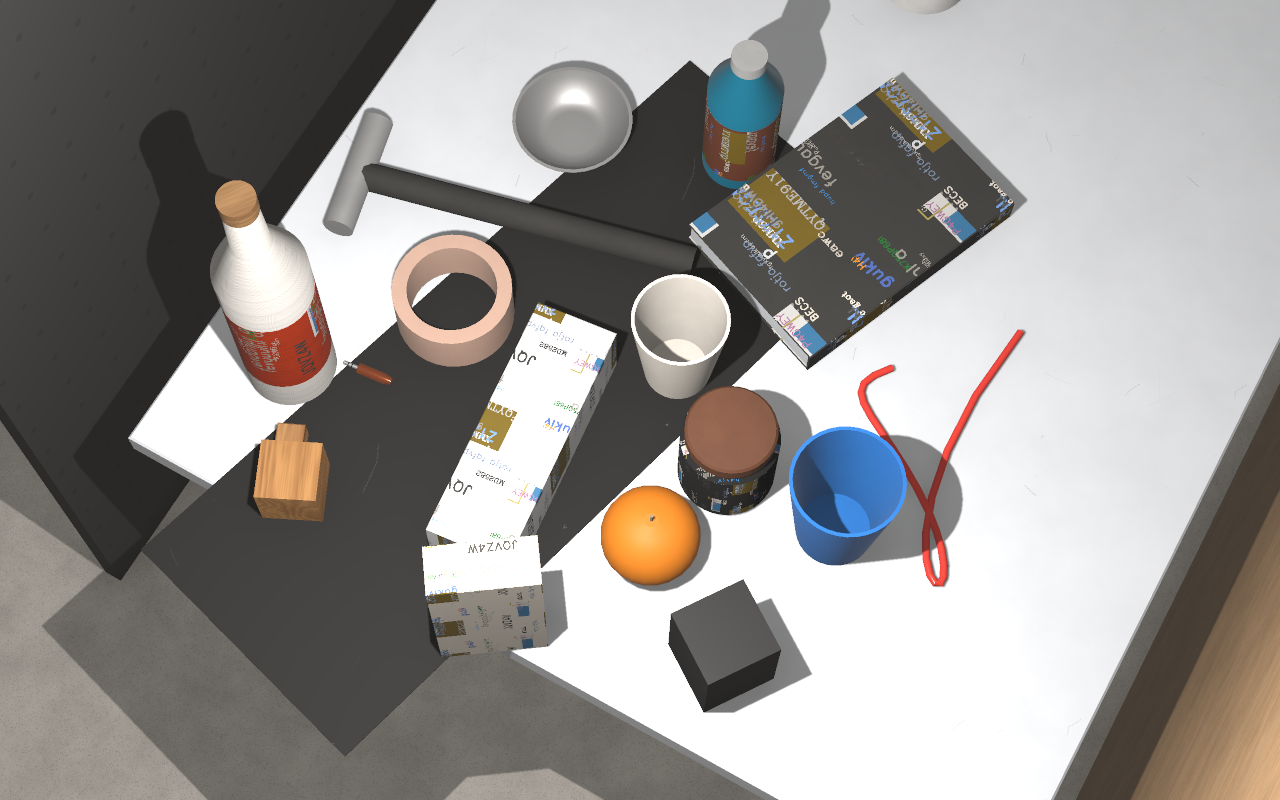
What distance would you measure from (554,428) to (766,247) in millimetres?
258

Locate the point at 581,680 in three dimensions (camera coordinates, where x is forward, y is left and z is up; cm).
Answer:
(175.6, 4.7, -22.5)

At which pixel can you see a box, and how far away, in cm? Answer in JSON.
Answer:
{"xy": [527, 431], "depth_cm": 176.6}

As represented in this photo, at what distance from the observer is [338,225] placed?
6.185 feet

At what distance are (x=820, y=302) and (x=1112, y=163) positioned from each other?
30.6cm

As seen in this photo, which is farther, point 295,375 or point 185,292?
point 185,292

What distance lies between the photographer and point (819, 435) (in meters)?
1.72

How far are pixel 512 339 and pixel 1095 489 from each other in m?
0.51

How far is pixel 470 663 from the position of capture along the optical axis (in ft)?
7.81

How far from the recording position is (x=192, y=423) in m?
1.84

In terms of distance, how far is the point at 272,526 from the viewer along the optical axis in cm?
180.1

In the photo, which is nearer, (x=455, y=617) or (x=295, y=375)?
(x=455, y=617)

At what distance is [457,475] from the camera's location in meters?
1.75

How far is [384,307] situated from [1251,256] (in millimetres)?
754

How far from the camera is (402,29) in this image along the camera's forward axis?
2389 mm

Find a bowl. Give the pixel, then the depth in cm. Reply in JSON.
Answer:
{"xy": [572, 119], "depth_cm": 194.5}

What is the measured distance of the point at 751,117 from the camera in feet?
5.95

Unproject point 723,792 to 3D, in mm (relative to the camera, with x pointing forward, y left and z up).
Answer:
(2331, -89, -418)

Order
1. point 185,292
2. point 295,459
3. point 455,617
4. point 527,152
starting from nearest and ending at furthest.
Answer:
point 455,617
point 295,459
point 527,152
point 185,292
